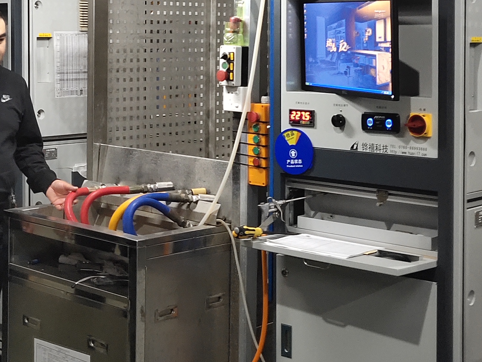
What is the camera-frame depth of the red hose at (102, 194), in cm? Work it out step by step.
Edges: (80, 222), (128, 186)
True span parallel to the image plane ≈ 21.9 cm
Span in the image = √((128 − 80)² + (222 − 186)²) = 60 px
Focal length ≈ 1130 px
Distance from the camera = focal length × true span / span in the image = 1130 × 21.9 / 60 = 412.4 cm
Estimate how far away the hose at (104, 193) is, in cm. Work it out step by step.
Edges: (80, 222), (127, 186)
True span parallel to the image plane ≈ 21.8 cm
Span in the image = √((127 − 80)² + (222 − 186)²) = 59 px
Distance from the camera = focal length × true span / span in the image = 1130 × 21.8 / 59 = 417.5 cm
